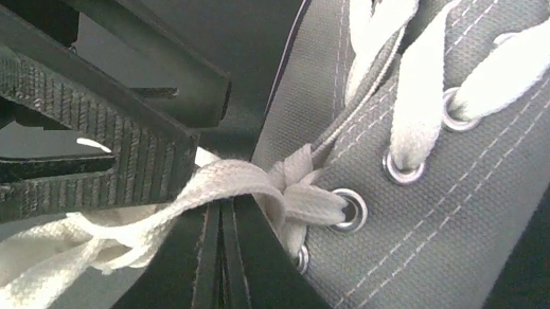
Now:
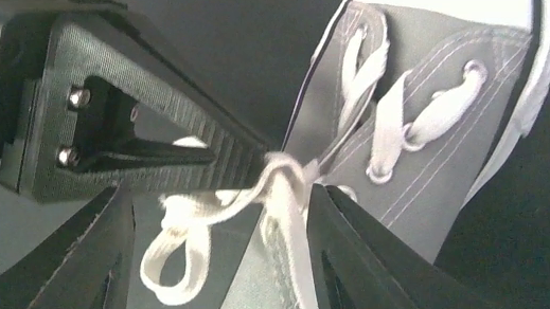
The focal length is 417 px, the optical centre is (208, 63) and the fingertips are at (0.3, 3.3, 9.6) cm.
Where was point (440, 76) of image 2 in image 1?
[508, 9]
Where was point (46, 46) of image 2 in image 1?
out of view
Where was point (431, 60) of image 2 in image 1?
out of view
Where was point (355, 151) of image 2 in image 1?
[365, 134]
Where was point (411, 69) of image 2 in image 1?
out of view
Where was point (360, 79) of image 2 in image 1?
[380, 21]
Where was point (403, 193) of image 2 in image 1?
[442, 197]
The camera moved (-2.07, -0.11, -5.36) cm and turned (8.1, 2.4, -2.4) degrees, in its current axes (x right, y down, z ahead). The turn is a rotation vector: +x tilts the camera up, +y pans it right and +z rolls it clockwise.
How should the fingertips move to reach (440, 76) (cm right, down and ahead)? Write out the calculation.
Same point in image 1: (508, 9)
Lens distortion: small
Without the rotation = (508, 9) rotated by (-8.1, -2.4, 2.4) degrees = (481, 81)
Parallax in x = 481 - 440 = 41 px
Pixels from centre = 481 - 208 = 273 px
Depth = (focal length · move right - pixels from centre · move ahead) / parallax = (417 · (-2.07) - 273 · (-5.36)) / 41 = (-863.19 - (-1463.28)) / 41 = 600.09 / 41 = 14.6 cm
Right of the camera = (x - centre x) · depth / focal length = (440 - 208) · 14.6 / 417 = 8.1 cm
Down from the camera = (y - centre y) · depth / focal length = (76 - 63) · 14.6 / 417 = 0.5 cm
Offset = (right, down, depth) - fingertips = (8.1, 0.5, 14.6) - (0.3, 3.3, 9.6) = (7.8, -2.8, 5.0) cm
Would the fingertips close on that exact spot? no
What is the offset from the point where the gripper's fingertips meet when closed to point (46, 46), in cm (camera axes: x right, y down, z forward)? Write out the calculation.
Same point in image 1: out of view, so can't triangulate
Estimated depth ≈ 13.1 cm
Right of the camera = (x - centre x) · depth / focal length = (46 - 208) · 13.1 / 417 = -5.1 cm
Down from the camera = (y - centre y) · depth / focal length = (46 - 63) · 13.1 / 417 = -0.5 cm
Offset = (right, down, depth) - fingertips = (-5.1, -0.5, 13.1) - (0.3, 3.3, 9.6) = (-5.4, -3.8, 3.5) cm
Would the fingertips close on that exact spot? no
